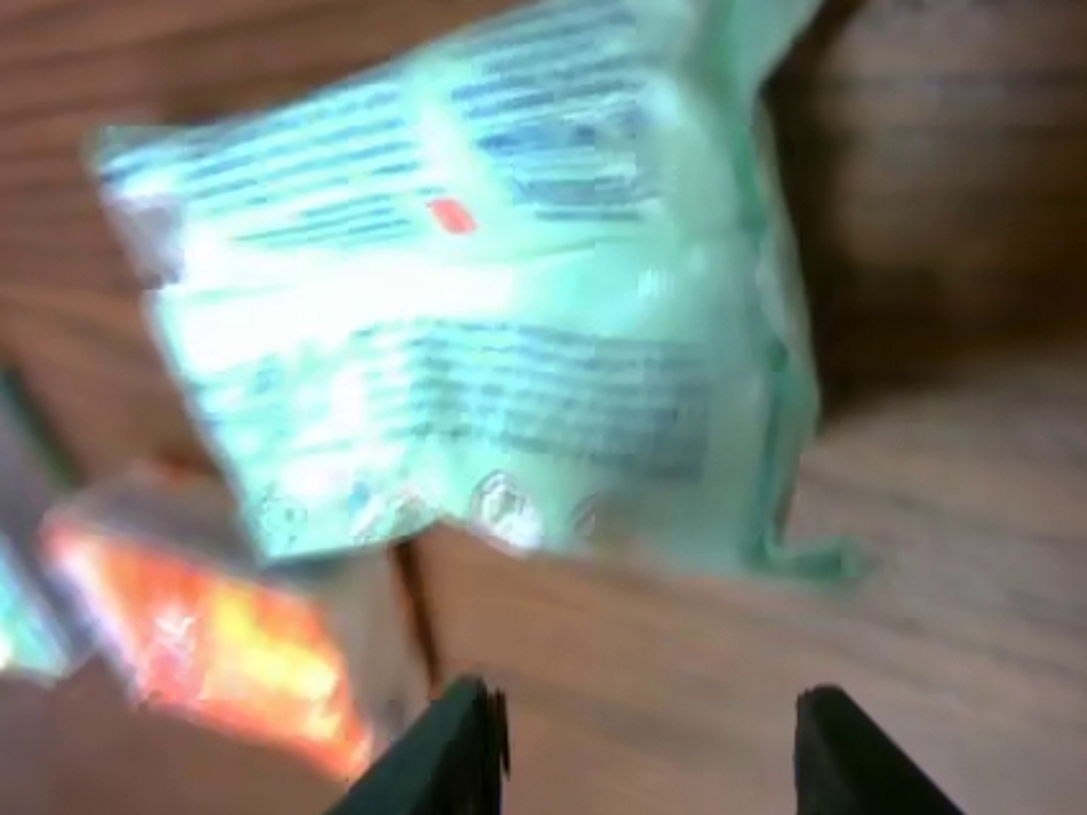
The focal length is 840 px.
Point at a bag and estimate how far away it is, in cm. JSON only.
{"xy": [462, 252], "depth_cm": 10.0}
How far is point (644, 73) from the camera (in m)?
0.080
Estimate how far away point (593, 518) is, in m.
0.103
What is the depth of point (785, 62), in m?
0.102
